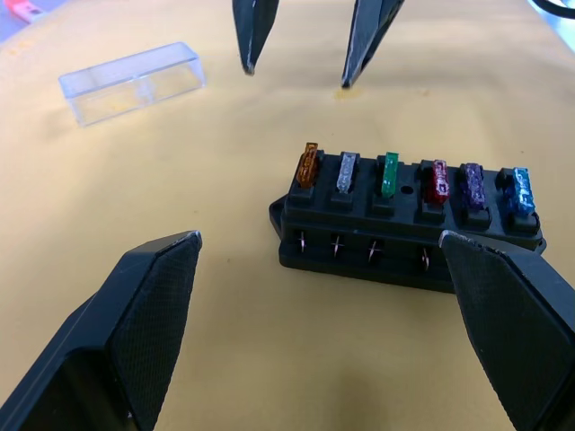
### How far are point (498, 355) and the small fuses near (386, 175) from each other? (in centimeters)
7.5 cm.

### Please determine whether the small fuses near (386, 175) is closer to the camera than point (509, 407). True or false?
False.

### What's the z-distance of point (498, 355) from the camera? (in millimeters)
74 mm.

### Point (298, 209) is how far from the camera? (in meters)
0.134 m.

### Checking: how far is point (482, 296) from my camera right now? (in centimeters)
8.1 cm.

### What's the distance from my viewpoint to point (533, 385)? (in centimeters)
6.4 cm.

